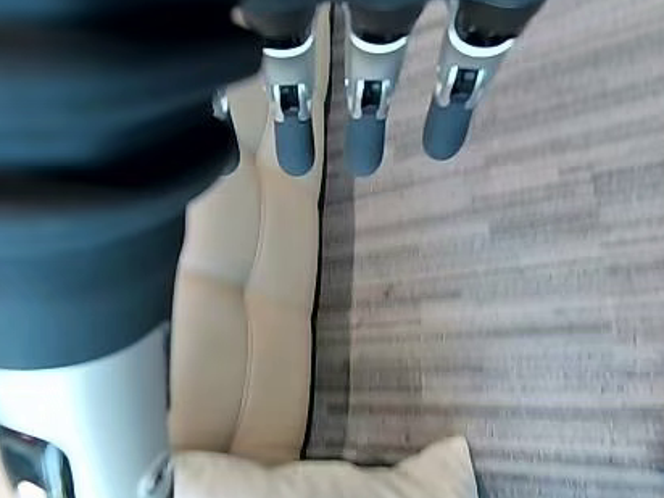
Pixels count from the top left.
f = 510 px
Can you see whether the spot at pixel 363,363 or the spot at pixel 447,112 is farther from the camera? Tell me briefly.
The spot at pixel 363,363 is further away.
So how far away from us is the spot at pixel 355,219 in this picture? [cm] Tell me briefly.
Roughly 81.9 centimetres from the viewpoint.
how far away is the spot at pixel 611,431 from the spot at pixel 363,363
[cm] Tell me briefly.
Roughly 29.8 centimetres in a straight line.
